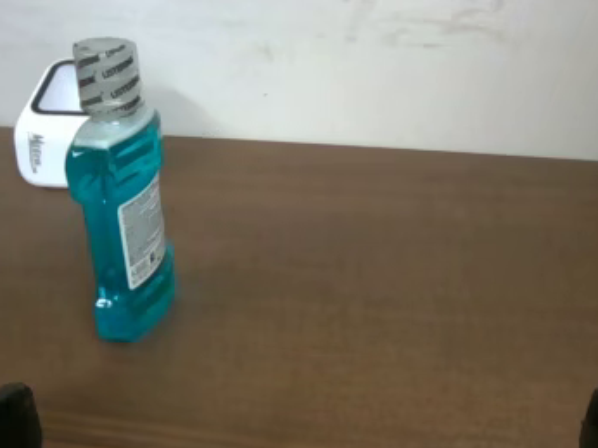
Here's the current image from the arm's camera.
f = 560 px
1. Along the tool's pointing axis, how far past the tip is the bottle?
about 20.0cm
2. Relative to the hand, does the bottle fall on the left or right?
left
